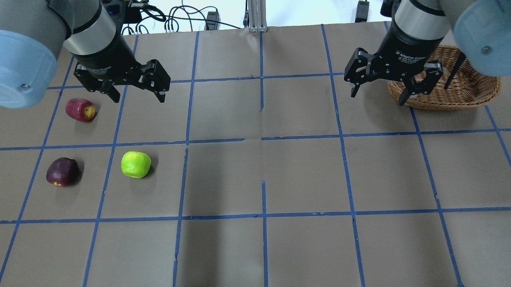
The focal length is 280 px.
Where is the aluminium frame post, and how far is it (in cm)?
(257, 8), 97.1 cm
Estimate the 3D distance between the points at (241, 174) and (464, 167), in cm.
65.0
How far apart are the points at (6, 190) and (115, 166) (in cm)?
34.4
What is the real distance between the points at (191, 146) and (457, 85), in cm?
88.3
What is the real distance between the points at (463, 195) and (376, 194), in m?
0.236
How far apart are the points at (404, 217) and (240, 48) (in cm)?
77.7
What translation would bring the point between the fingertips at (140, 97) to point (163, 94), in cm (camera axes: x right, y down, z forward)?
5.5, -0.2, -2.5
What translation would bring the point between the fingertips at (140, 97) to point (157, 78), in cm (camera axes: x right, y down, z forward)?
6.3, -2.0, -8.2
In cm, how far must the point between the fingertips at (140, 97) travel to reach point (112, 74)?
12.9
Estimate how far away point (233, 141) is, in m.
0.883
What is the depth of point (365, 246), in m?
0.741
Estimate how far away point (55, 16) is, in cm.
28.2
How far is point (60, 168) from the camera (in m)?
0.807
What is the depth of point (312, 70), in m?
0.984
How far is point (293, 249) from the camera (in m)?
0.745
